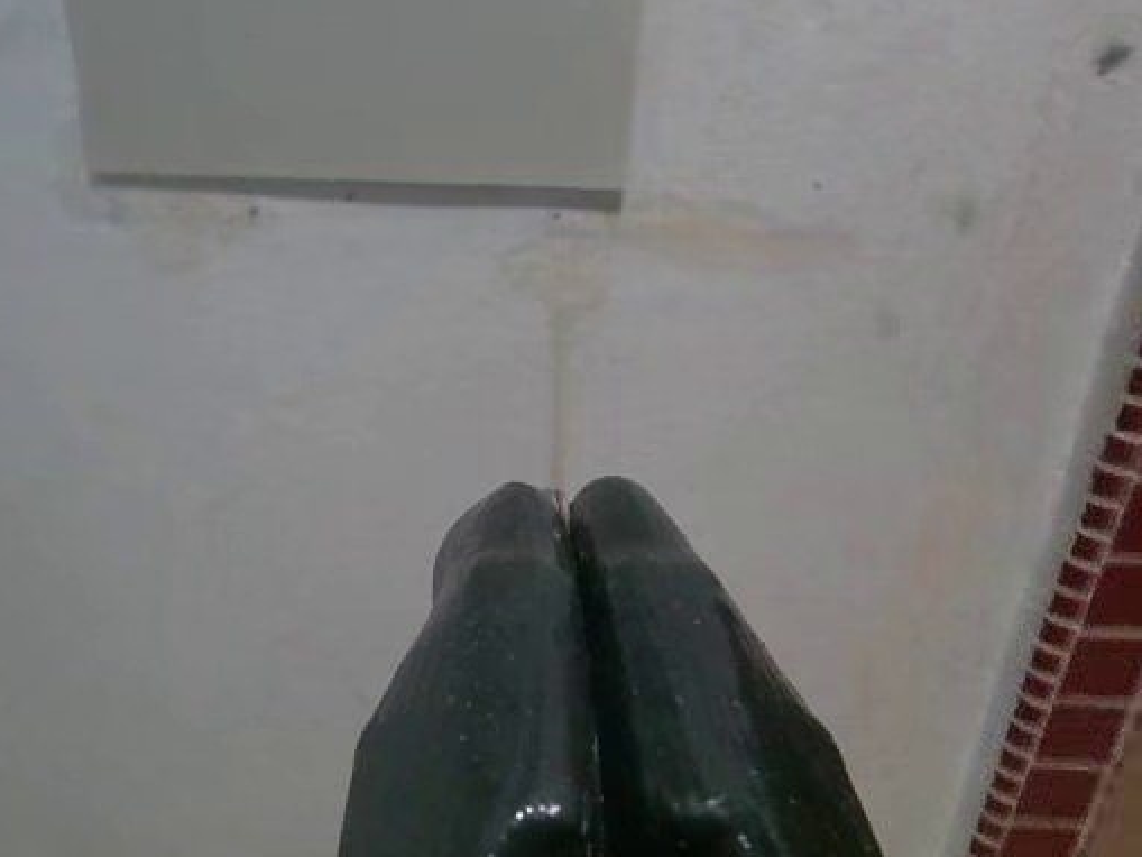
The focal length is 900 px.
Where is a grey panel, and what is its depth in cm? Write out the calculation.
Position in the image: (355, 57)
Endpoints: (77, 76), (633, 76)
Span in the image = 633 - 77 = 556 px
Physical span ≈ 28.0 cm
Depth = focal length * physical span / span in the image = 900 * 28.0 / 556 = 45.3 cm
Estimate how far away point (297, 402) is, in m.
0.517
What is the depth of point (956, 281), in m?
0.446
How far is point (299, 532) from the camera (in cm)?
55.1
